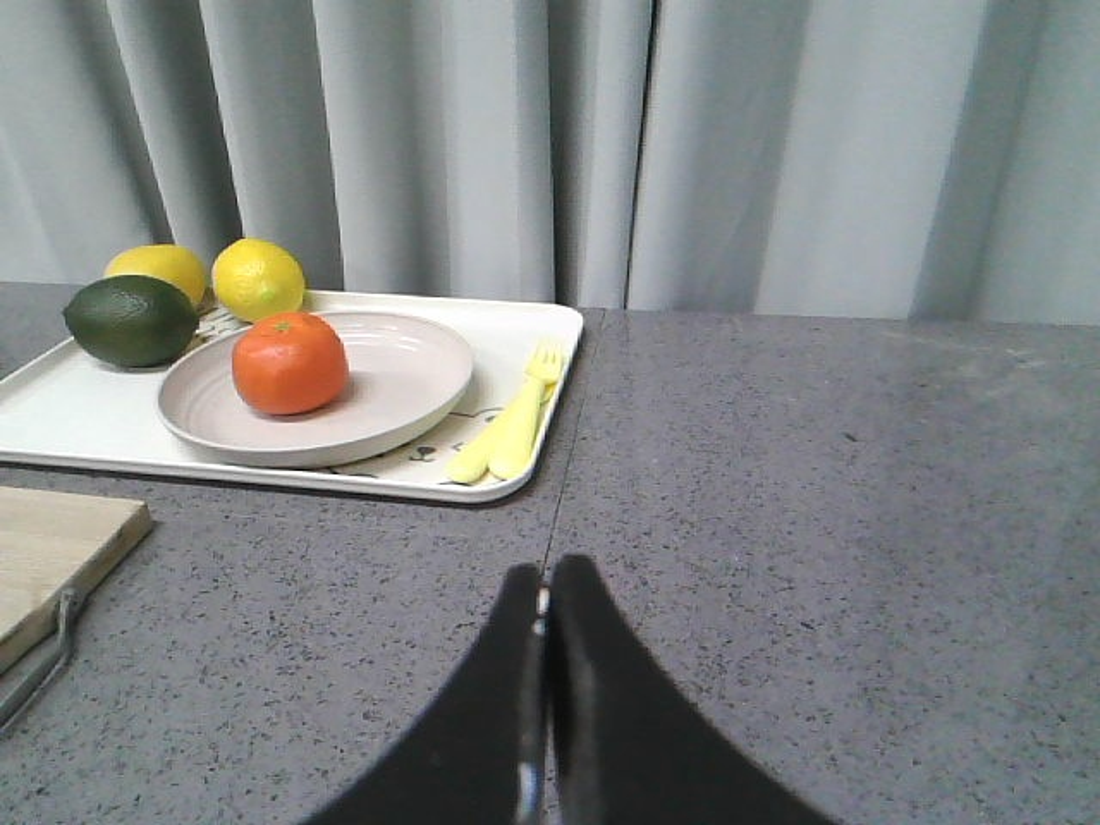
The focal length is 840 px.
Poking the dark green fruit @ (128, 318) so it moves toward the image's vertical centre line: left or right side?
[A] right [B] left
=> B
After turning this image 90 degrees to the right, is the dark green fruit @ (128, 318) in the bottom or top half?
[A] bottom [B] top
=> B
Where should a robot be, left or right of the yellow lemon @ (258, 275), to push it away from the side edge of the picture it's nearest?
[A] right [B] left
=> B
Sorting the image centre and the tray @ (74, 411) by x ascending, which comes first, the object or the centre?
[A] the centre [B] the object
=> B
